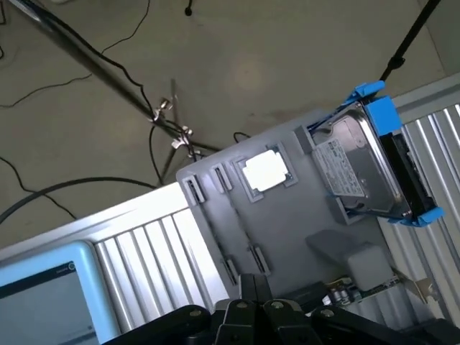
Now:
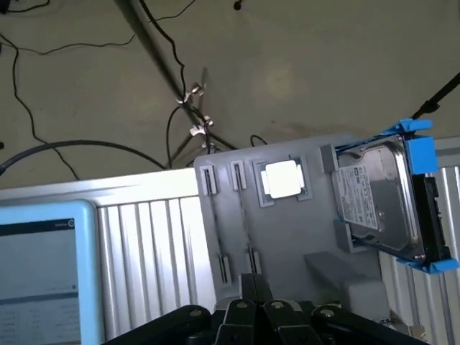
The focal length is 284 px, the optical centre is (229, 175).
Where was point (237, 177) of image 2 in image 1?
[220, 180]
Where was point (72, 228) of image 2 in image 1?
[73, 270]
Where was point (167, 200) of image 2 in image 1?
[160, 220]
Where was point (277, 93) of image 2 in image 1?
[248, 86]
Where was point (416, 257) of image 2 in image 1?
[404, 214]
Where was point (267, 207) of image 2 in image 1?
[258, 201]
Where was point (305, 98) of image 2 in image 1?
[276, 84]
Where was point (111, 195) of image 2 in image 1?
[105, 229]
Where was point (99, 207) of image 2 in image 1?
[96, 243]
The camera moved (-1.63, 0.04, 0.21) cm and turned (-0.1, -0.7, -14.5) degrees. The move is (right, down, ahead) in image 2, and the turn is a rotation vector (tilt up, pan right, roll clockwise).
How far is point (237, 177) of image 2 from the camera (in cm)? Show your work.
In image 1: (220, 180)
Lens distortion: small
With the camera's turn undone = (220, 180) rotated by (0.1, 0.7, 14.5) degrees = (223, 178)
Shift in x = 223 - 237 = -14 px
Pixels from centre = 223 - 229 = -6 px
Depth = (focal length * move right - pixels from centre * move ahead) / shift = (284 * (-1.63) - (-6) * 0.21) / (-14) = (-462.92 - (-1.26)) / (-14) = -461.66 / (-14) = 33.0 cm
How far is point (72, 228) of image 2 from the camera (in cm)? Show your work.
In image 1: (73, 270)
Lens distortion: small
With the camera's turn undone = (73, 270) rotated by (0.1, 0.7, 14.5) degrees = (59, 227)
Shift in x = 59 - 72 = -13 px
Pixels from centre = 59 - 229 = -170 px
Depth = (focal length * move right - pixels from centre * move ahead) / shift = (284 * (-1.63) - (-170) * 0.21) / (-13) = (-462.92 - (-35.7)) / (-13) = -427.22 / (-13) = 32.9 cm
